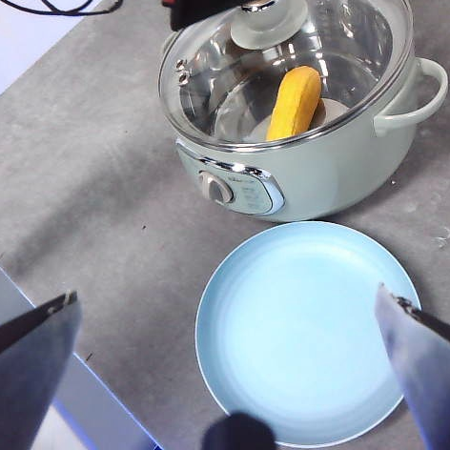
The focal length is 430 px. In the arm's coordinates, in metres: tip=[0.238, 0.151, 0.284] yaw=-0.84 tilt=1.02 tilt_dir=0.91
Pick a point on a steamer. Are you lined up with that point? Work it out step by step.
Steamer: pixel (301, 154)
Going straight down, the gripper lands at: (318, 440)
Gap right in the picture ≈ 0.021 m (measured parallel to the ground, though from here the point appears left of the landing spot)
Gap up in the picture ≈ 0.190 m
Picture right, in the arm's axes = (cos(yaw), sin(yaw)) = (cos(-0.84), sin(-0.84)) = (0.667, -0.745)
Picture up, in the arm's axes = (-sin(yaw), cos(yaw)) = (0.745, 0.667)
Move = gap right · picture right + gap up · picture up = 0.021 · (0.667, -0.745) + 0.190 · (0.745, 0.667) = (0.156, 0.111) m
New position = tip + move = (0.238, 0.151) + (0.156, 0.111) = (0.394, 0.262) m
Distance to move = √(0.156² + 0.111²) = 0.191 m
Lined up (within 0.02 m)? 0.191 ≥ 0.02, so no
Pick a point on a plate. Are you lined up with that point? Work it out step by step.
Plate: pixel (301, 330)
Going straight down, the gripper lands at: (318, 440)
Gap right in the picture ≈ -0.006 m
Gap up in the picture ≈ 0.090 m
Picture right, in the arm's axes = (cos(yaw), sin(yaw)) = (cos(-0.84), sin(-0.84)) = (0.667, -0.745)
Picture up, in the arm's axes = (-sin(yaw), cos(yaw)) = (0.745, 0.667)
Move = gap right · picture right + gap up · picture up = -0.006 · (0.667, -0.745) + 0.090 · (0.745, 0.667) = (0.063, 0.065) m
New position = tip + move = (0.238, 0.151) + (0.063, 0.065) = (0.301, 0.216) m
Distance to move = √(0.063² + 0.065²) = 0.091 m
Lined up (within 0.02 m)? 0.091 ≥ 0.02, so no
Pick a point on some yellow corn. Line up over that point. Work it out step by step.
Yellow corn: pixel (294, 101)
Going straight down, the gripper lands at: (318, 440)
Gap right in the picture ≈ 0.018 m (measured parallel to the ground, though from here the point appears left of the landing spot)
Gap up in the picture ≈ 0.288 m
Picture right, in the arm's axes = (cos(yaw), sin(yaw)) = (cos(-0.84), sin(-0.84)) = (0.667, -0.745)
Picture up, in the arm's axes = (-sin(yaw), cos(yaw)) = (0.745, 0.667)
Move = gap right · picture right + gap up · picture up = 0.018 · (0.667, -0.745) + 0.288 · (0.745, 0.667) = (0.227, 0.179) m
New position = tip + move = (0.238, 0.151) + (0.227, 0.179) = (0.465, 0.330) m
Distance to move = √(0.227² + 0.179²) = 0.289 m
Already lined up (within 0.02 m)? 0.289 ≥ 0.02, so no
